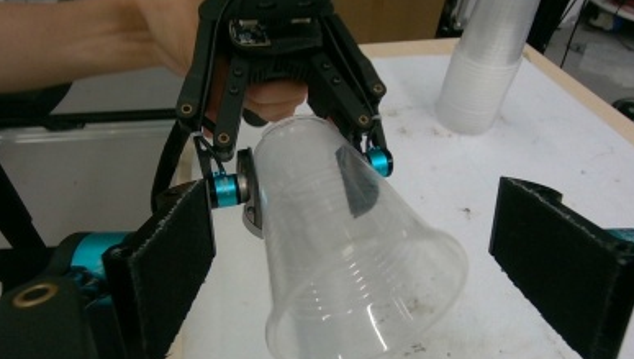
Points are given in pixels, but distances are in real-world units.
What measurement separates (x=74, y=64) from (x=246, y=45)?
152mm

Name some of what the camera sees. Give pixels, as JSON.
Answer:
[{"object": "cup", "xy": [353, 256]}]

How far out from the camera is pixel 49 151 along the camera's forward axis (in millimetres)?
1279

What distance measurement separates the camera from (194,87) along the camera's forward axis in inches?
6.59

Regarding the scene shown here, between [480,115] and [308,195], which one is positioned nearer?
[308,195]

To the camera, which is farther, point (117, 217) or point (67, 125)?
point (67, 125)

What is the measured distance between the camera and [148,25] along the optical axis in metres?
0.224

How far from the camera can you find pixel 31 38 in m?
0.240

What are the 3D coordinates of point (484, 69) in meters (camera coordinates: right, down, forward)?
(0.173, -0.114, 0.370)

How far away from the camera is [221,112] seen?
16.9 cm

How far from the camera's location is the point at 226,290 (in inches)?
10.88

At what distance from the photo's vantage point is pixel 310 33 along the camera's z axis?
194 millimetres

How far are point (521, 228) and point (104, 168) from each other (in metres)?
1.392

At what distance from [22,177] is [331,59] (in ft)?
4.615

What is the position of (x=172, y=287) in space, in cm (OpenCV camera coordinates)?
(-3.0, 2.3, 7.4)

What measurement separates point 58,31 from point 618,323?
31.3cm

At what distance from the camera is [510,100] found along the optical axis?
1.565 feet

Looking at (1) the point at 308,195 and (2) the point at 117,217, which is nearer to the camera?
(1) the point at 308,195
